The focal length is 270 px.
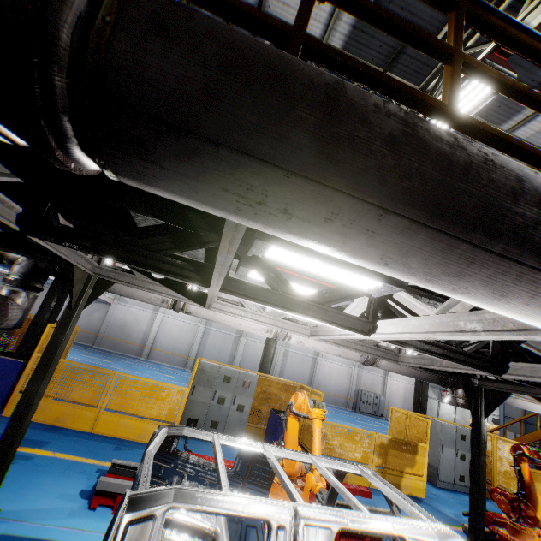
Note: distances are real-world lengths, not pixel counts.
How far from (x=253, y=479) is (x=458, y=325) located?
304 cm

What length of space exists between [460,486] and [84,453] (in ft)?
41.8

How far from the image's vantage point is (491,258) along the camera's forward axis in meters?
0.79

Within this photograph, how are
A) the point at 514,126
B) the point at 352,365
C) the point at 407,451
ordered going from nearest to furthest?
the point at 514,126, the point at 407,451, the point at 352,365

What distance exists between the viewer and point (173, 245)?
305cm

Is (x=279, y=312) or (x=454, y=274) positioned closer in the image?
(x=454, y=274)

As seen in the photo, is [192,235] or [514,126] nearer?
[192,235]

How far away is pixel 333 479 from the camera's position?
289 cm

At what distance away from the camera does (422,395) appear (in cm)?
1257

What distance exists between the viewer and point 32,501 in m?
4.09

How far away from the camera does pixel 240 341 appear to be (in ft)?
84.7

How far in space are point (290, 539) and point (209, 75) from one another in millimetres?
2827

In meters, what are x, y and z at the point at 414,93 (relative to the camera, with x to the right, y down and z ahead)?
(0.82, -1.00, 1.56)

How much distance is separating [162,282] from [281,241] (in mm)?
3110

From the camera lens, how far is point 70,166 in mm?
770

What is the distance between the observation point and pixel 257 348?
1035 inches

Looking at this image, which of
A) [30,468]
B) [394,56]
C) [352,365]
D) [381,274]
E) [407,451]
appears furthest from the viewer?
[352,365]

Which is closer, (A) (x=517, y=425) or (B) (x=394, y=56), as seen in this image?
(B) (x=394, y=56)

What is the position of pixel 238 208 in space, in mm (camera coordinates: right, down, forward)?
(-91, -176, 775)

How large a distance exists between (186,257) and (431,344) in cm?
408

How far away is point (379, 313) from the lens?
3474 millimetres

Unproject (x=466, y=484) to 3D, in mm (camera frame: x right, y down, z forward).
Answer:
(7379, 8094, 10374)

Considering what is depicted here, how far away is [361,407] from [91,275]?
2859 cm
